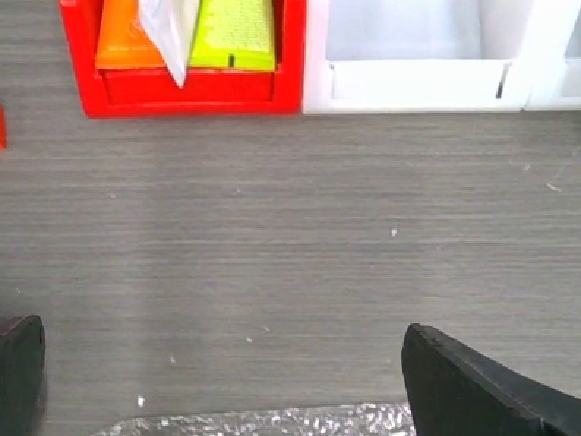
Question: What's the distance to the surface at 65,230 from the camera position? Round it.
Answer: 0.36m

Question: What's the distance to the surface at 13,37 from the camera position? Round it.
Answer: 0.38m

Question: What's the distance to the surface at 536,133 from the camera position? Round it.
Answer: 0.39m

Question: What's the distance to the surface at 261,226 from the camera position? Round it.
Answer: 0.37m

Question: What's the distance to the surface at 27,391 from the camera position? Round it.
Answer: 0.14m

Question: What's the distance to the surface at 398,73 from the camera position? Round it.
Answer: 0.34m

